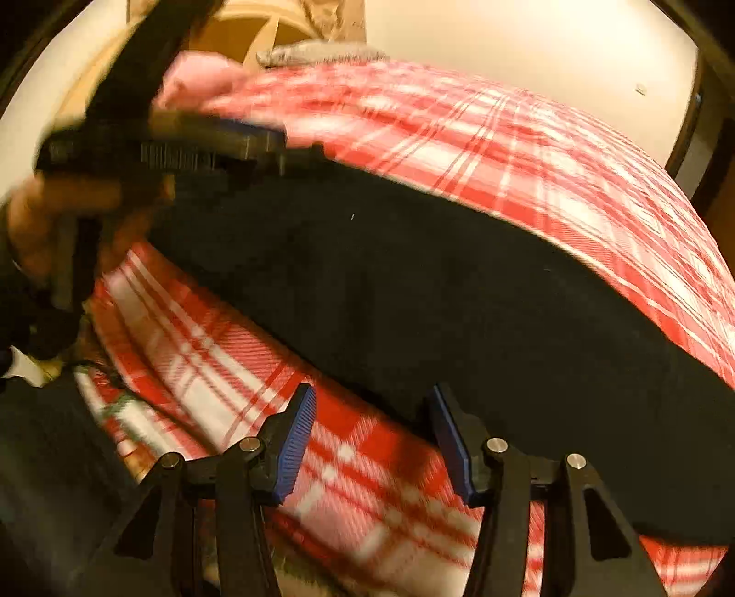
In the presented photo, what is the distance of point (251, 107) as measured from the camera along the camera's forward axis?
424 millimetres

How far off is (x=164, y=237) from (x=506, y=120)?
593 mm

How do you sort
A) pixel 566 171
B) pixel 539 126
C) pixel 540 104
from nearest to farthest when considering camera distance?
pixel 566 171, pixel 539 126, pixel 540 104

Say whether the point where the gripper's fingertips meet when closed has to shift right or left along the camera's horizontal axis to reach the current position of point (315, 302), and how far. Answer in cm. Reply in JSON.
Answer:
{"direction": "left", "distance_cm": 3.1}

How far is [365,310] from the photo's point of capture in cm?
14.8

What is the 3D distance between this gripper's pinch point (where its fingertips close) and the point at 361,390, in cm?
0.7

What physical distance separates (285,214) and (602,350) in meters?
0.228

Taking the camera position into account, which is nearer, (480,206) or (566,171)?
(480,206)

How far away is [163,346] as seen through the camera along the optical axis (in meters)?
0.162

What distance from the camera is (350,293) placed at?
15.5cm

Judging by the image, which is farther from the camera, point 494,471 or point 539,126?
point 539,126

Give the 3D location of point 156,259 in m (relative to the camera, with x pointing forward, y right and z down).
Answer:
(0.205, -0.200, -0.053)

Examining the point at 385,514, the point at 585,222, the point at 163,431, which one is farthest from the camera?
the point at 585,222

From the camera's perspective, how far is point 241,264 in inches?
7.03

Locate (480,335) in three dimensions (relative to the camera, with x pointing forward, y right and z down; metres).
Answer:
(0.135, 0.056, 0.010)

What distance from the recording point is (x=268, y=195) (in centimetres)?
20.6

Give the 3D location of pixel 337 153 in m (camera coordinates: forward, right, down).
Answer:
(0.263, -0.035, -0.173)

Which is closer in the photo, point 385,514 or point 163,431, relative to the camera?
point 385,514

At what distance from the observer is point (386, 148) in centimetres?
27.7

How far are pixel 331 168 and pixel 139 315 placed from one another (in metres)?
0.205

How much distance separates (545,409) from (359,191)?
189mm

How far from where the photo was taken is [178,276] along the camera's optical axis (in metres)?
0.190

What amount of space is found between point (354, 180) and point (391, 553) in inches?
9.64

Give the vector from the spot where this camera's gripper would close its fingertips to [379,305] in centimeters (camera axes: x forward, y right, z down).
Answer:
(2.0, 0.4, -4.2)

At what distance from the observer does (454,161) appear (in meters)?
0.266

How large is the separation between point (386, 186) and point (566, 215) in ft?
0.581

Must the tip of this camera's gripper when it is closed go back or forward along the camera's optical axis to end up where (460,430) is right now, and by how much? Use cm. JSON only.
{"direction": "back", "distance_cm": 4.9}
